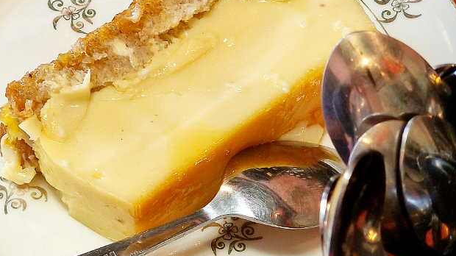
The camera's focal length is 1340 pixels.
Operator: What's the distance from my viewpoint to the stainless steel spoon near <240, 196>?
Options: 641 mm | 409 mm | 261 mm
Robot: 409 mm
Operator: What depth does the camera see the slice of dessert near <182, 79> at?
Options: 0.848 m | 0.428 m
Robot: 0.428 m
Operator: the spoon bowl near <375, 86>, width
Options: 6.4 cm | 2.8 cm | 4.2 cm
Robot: 2.8 cm
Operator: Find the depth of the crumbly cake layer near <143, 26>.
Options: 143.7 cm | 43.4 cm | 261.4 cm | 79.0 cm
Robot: 43.4 cm
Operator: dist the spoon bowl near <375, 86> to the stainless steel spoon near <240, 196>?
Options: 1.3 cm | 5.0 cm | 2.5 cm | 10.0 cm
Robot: 10.0 cm
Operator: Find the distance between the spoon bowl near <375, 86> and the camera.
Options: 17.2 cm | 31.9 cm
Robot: 31.9 cm
